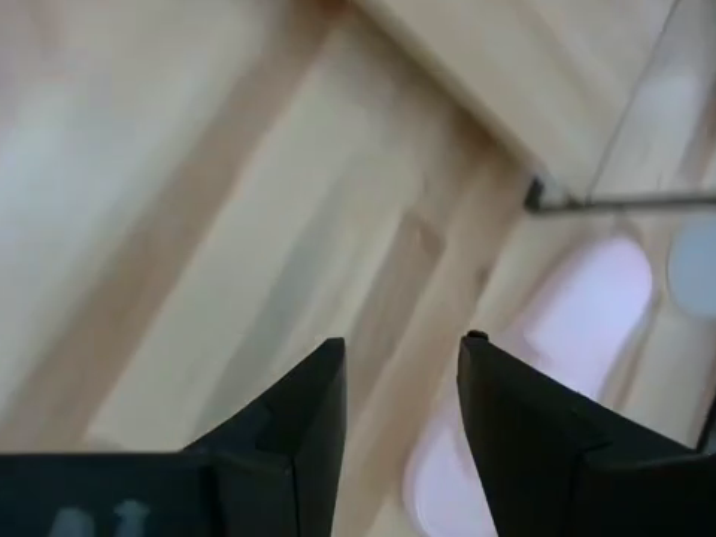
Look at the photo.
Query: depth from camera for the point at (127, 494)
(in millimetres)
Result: That's 36 millimetres.
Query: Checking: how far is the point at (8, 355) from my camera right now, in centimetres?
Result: Its depth is about 20.8 centimetres.
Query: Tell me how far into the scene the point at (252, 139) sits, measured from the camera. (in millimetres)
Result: About 250 millimetres.
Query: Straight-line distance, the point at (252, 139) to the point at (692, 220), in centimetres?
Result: Estimated: 40.5 centimetres.
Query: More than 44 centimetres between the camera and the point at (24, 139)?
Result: no
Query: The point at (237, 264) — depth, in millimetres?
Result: Looks like 251 millimetres.
